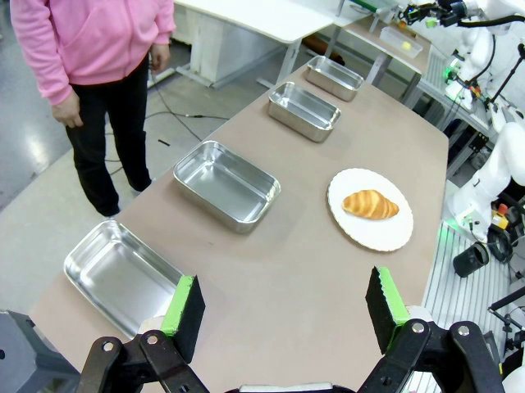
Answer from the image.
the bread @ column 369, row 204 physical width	7 cm
